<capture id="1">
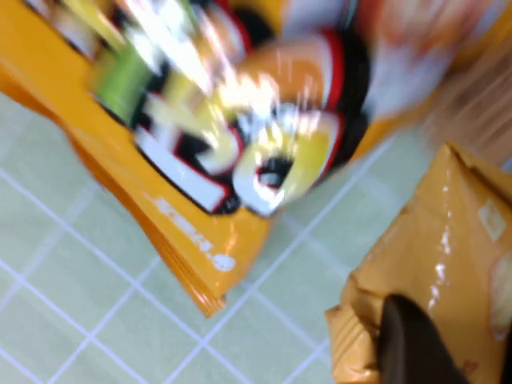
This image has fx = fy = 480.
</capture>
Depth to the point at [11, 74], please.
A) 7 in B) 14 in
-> A
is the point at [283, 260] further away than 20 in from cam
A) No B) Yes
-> A
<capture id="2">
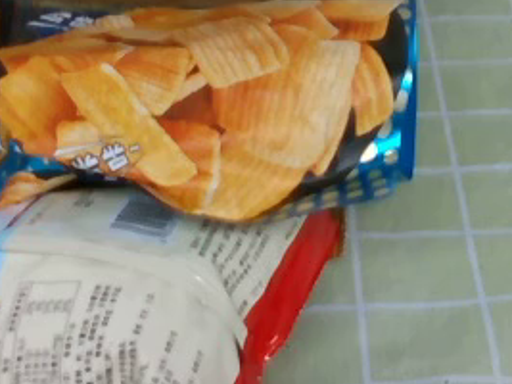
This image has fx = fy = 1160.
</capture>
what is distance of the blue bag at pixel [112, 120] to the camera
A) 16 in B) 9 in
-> A
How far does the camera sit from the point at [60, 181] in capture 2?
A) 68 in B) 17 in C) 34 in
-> B
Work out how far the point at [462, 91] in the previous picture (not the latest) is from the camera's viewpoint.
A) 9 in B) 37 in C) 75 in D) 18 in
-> A
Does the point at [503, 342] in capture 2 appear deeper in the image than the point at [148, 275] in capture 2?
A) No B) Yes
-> B
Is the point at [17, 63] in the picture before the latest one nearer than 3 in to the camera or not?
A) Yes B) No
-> B
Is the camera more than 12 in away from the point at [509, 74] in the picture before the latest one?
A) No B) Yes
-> A
